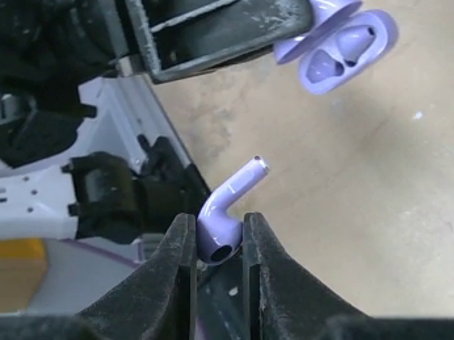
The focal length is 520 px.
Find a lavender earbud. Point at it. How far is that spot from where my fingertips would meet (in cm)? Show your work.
Where the fingertips would meet: at (221, 220), depth ≈ 15.0 cm
Lavender earbud: at (218, 230), depth ≈ 14.2 cm
Ahead = object depth - fingertip depth = 14.2 - 15.0 = -0.8 cm
Right of the fingertips ≈ -0.1 cm
Down from the fingertips ≈ 0.2 cm
Straight-line distance = √(ahead² + right² + down²) = √((-0.8)² + (-0.1)² + 0.2²) = 0.8 cm
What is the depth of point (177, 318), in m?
0.078
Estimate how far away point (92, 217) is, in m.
0.508
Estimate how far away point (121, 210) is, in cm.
52.0
